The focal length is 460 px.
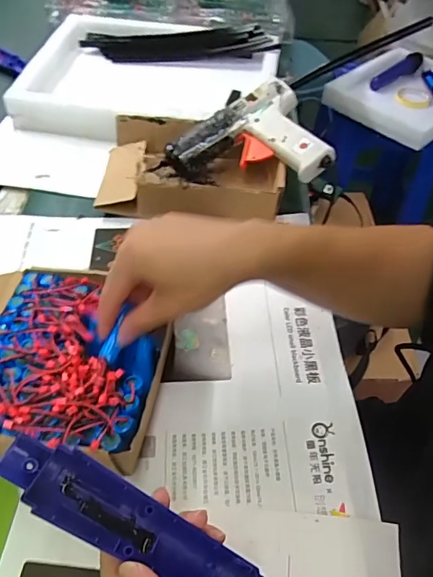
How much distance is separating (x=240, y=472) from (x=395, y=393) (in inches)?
22.55

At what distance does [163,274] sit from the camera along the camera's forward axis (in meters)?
0.329

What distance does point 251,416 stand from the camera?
39.4 centimetres

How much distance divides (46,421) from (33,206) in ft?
1.113

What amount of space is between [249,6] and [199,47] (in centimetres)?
22.6

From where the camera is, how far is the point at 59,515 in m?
0.240

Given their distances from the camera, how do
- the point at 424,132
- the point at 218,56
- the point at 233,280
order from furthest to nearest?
1. the point at 424,132
2. the point at 218,56
3. the point at 233,280

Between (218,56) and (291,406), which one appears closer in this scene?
(291,406)

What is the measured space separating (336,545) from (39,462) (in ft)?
0.718

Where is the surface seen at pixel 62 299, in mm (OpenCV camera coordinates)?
(-130, 13, 403)

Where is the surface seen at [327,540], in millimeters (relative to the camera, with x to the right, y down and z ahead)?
(83, 189, 318)

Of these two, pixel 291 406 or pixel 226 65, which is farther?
pixel 226 65

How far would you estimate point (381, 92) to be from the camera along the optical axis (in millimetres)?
1137

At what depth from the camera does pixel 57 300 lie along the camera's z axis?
404mm

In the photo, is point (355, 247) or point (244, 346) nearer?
point (355, 247)

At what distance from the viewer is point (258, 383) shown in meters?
0.417

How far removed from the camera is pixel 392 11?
186.3 cm

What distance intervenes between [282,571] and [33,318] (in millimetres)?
281

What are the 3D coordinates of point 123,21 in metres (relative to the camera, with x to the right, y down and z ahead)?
(-0.143, -0.410, 0.800)

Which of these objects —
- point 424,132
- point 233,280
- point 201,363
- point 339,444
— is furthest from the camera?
point 424,132

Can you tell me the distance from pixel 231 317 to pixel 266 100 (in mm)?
285

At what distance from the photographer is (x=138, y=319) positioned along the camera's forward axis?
0.350 metres

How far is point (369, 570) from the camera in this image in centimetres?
30.4
